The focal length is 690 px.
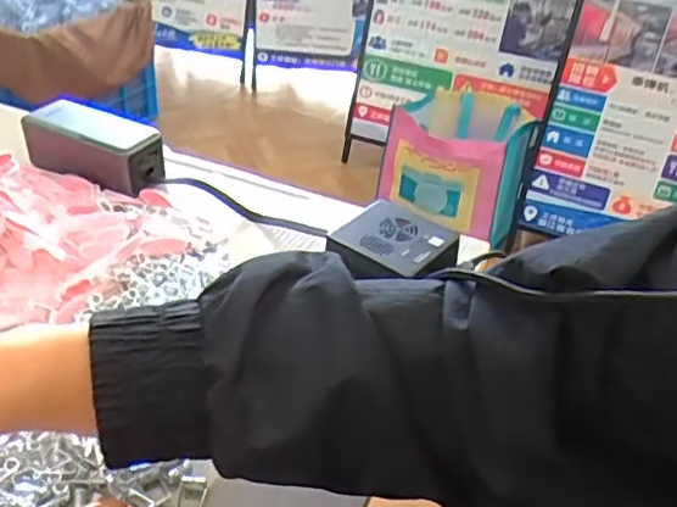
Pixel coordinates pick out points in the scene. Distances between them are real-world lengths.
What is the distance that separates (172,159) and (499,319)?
0.467 metres

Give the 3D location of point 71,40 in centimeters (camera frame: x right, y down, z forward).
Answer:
(-71.0, -56.5, 182.6)

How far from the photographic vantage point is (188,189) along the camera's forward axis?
23.87 inches

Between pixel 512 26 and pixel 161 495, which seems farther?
pixel 512 26

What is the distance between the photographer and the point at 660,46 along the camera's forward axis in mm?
1761

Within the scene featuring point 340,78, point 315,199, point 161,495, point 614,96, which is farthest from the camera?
point 340,78

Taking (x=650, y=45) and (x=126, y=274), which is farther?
(x=650, y=45)

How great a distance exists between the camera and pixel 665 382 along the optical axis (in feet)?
0.886

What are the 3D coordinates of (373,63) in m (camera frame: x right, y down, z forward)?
(0.104, -0.567, 2.059)

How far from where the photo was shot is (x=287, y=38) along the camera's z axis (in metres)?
2.431

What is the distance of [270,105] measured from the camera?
2606 mm

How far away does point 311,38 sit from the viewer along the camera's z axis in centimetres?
244.7

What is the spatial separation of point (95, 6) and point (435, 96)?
1.004 meters

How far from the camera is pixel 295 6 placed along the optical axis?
238.9 cm

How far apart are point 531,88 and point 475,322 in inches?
74.74

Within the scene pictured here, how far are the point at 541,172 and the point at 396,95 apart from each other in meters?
0.502

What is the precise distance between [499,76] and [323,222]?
155.7 cm

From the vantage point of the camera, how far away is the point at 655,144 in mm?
1693

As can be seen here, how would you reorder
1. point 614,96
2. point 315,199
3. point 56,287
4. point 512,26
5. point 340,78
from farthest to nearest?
point 340,78, point 512,26, point 614,96, point 315,199, point 56,287

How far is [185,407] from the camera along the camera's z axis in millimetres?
296

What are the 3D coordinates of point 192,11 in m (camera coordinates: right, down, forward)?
(-0.514, -0.854, 2.429)

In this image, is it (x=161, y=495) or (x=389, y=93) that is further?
(x=389, y=93)

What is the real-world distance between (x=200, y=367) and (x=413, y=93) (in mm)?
1877
